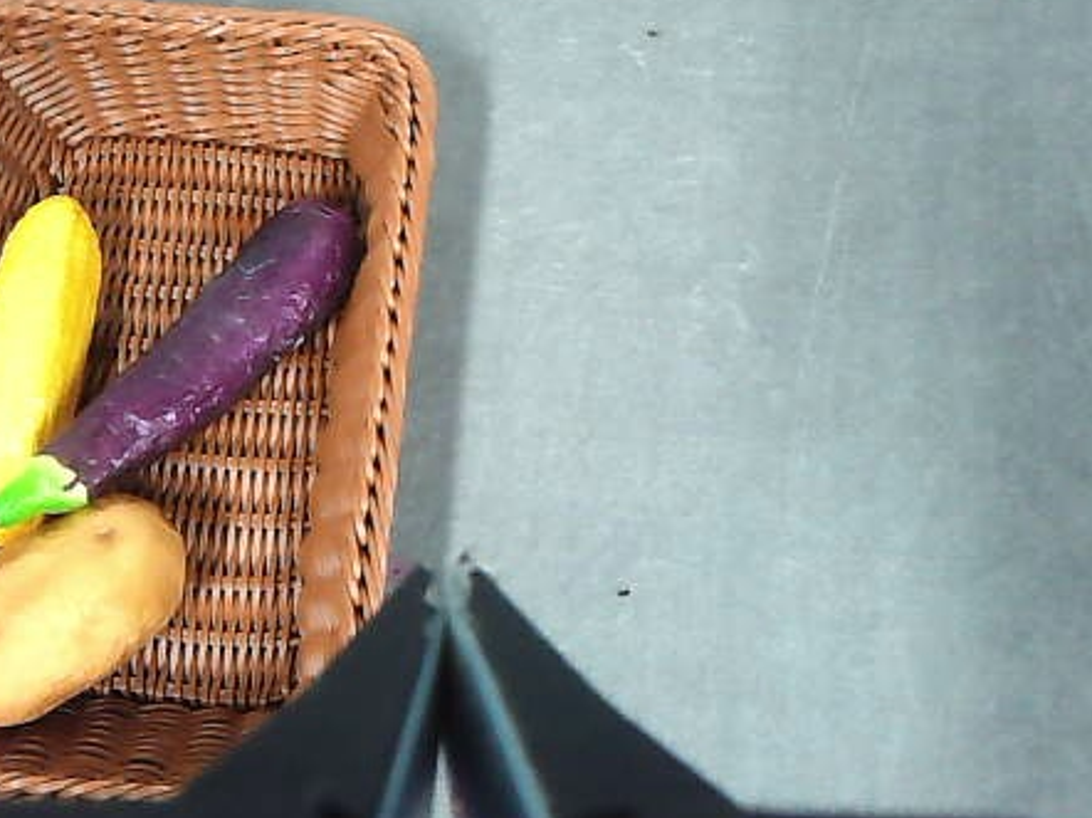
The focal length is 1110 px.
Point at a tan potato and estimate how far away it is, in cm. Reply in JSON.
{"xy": [53, 611], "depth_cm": 36.2}
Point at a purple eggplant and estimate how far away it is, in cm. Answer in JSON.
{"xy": [206, 352], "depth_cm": 39.5}
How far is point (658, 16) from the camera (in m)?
0.50
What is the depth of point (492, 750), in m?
0.09
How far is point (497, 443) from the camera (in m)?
0.45
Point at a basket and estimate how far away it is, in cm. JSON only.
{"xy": [379, 156], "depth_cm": 42.9}
